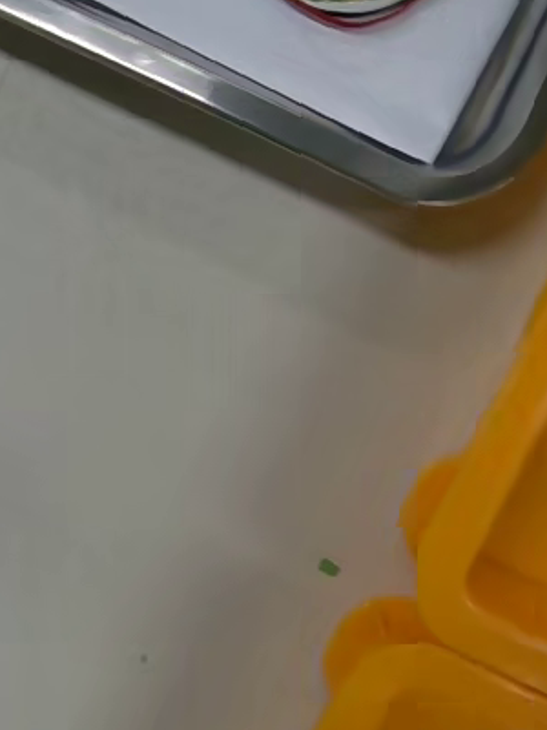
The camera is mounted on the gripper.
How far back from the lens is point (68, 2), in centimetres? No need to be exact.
27

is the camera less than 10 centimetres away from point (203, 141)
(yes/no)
No.

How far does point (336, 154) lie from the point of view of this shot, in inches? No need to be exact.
10

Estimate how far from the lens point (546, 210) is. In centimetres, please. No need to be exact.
27

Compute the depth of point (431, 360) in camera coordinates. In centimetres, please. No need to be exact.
27

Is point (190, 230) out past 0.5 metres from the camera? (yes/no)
No.

